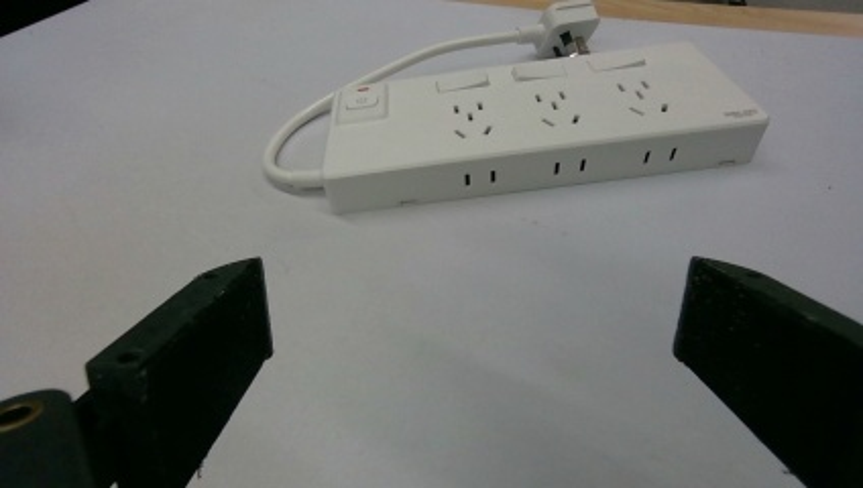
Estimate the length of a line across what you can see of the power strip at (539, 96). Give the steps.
Real size ≈ 25.4 cm
Opposite edges: (279, 129), (723, 73)
Apparent size = √((723 - 279)² + (129 - 73)²) = 448 px
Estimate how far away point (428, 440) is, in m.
0.149
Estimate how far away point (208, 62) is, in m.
0.378
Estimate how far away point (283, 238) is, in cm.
22.1
